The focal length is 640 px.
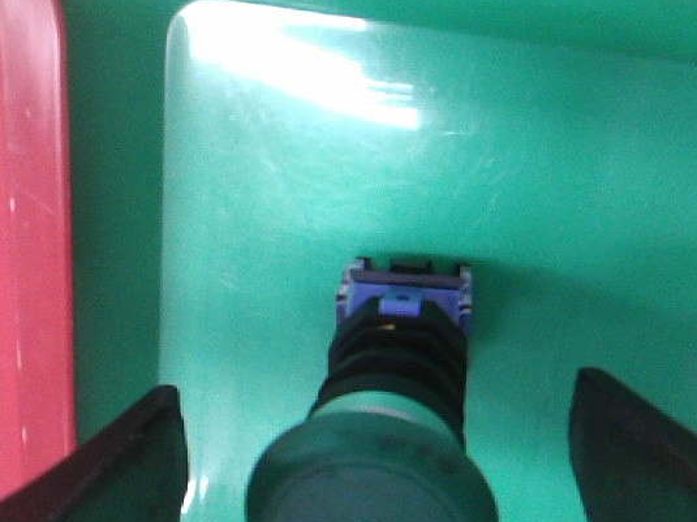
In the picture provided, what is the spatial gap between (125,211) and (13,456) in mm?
93

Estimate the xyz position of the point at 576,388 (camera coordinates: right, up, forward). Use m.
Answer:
(0.040, -0.022, 0.111)

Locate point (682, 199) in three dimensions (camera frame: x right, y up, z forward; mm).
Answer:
(79, 14, 149)

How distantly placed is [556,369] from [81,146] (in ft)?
0.419

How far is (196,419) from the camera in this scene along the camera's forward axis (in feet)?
0.609

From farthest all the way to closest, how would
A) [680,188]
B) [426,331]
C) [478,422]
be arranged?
[478,422], [680,188], [426,331]

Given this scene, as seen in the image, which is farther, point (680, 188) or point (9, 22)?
point (680, 188)

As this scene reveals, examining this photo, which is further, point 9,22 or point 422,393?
point 9,22

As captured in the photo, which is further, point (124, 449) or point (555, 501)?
point (555, 501)

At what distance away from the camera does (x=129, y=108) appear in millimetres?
152

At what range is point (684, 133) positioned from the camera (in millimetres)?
145

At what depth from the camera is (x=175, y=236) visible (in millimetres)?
167

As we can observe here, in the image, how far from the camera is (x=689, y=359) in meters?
0.159

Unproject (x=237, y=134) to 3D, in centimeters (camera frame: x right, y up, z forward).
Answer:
(-2.7, 3.1, 15.8)

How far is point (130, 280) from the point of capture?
16.7 cm

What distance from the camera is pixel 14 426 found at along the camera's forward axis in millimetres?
195

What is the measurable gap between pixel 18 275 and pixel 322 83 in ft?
0.266

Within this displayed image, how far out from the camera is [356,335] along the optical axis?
0.417 ft

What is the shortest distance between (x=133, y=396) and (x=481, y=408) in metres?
0.094

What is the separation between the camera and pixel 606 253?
0.155 meters

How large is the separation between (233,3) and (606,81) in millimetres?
86

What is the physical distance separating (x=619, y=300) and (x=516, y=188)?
3.8cm

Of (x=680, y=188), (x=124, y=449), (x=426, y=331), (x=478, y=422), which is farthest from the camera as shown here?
(x=478, y=422)
